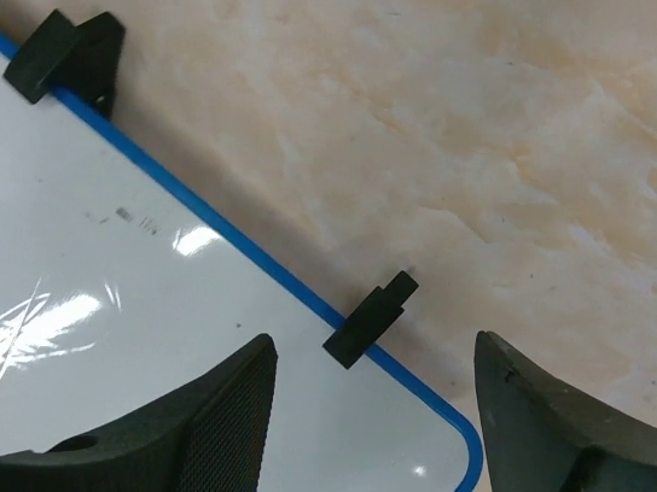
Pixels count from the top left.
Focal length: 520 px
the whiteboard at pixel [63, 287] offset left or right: Left 11.7 centimeters.
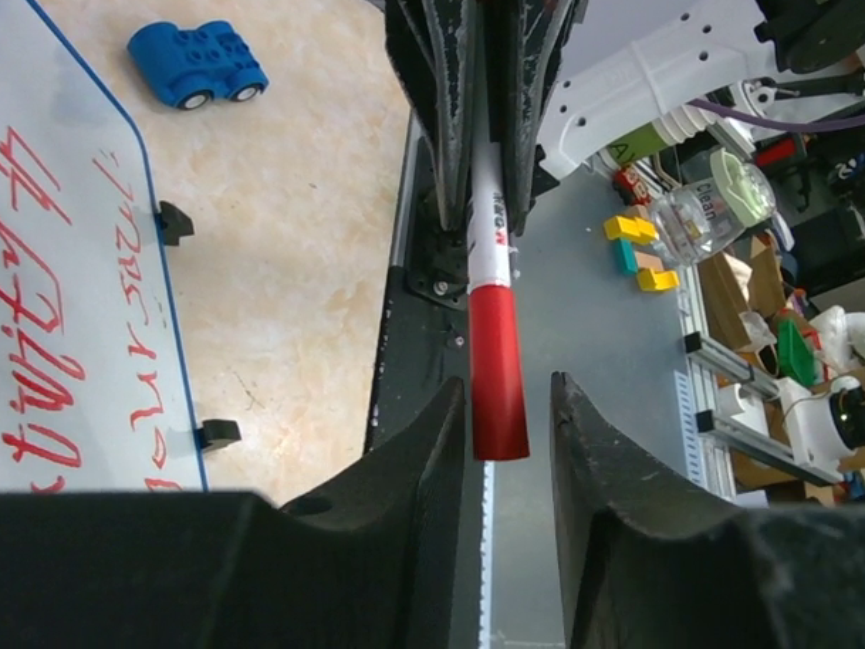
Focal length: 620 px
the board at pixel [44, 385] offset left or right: Left 16.9 centimeters.
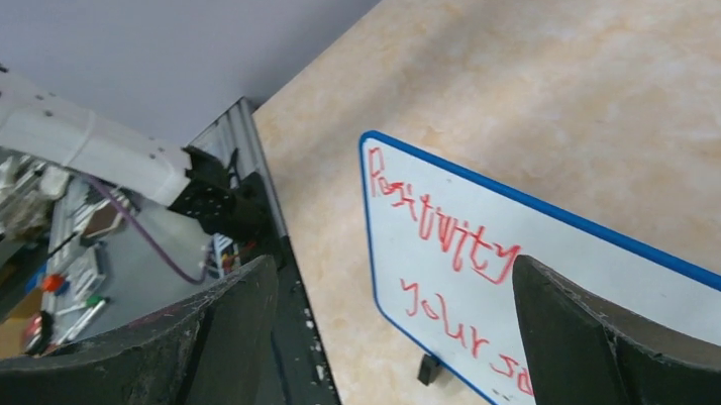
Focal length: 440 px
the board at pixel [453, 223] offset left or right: Right 3.7 centimeters.
